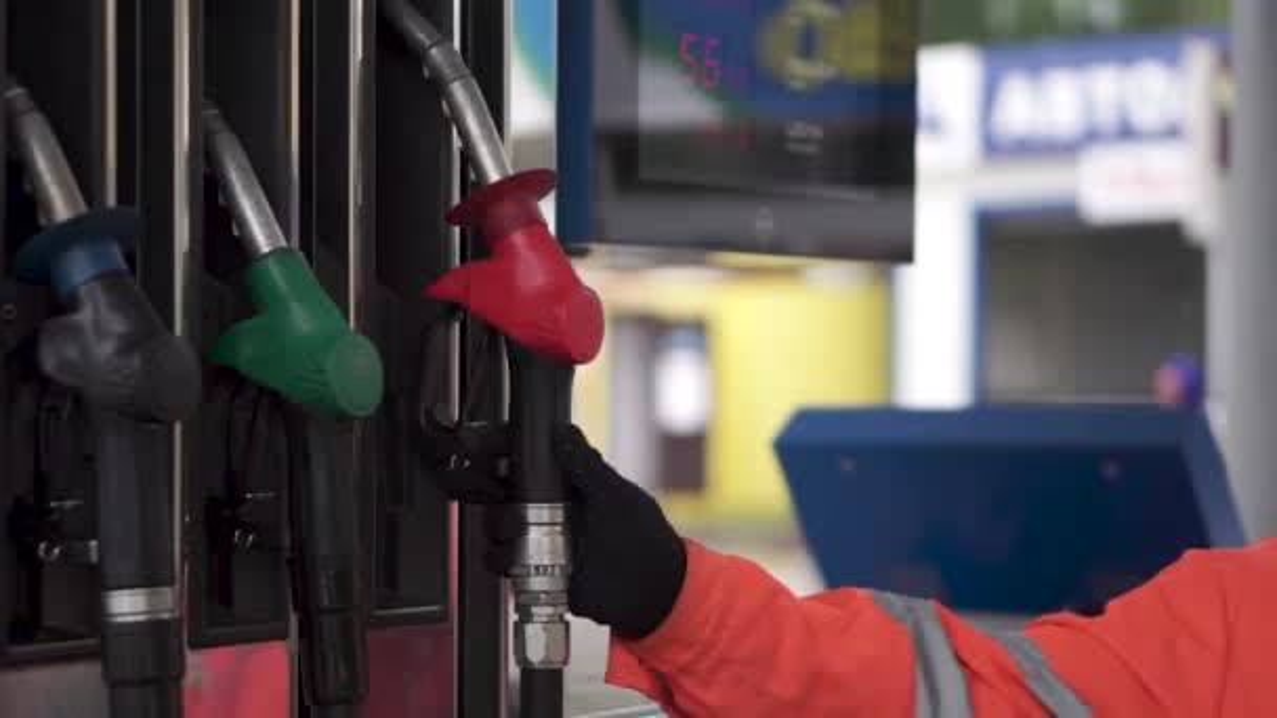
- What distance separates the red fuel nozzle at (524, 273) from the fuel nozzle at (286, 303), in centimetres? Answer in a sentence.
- The segment joining the red fuel nozzle at (524, 273) and the fuel nozzle at (286, 303) has a length of 13.7 centimetres.
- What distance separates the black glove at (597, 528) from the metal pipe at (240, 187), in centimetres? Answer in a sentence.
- The segment joining the black glove at (597, 528) and the metal pipe at (240, 187) has a length of 31.2 centimetres.
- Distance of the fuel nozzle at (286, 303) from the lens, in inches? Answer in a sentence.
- The distance from the camera to the fuel nozzle at (286, 303) is 67.8 inches.
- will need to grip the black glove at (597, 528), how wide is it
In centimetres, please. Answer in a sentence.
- A grasp on the black glove at (597, 528) requires a jaw opening of about 9.3 centimetres.
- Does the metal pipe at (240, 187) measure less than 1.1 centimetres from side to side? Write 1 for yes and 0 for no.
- 0
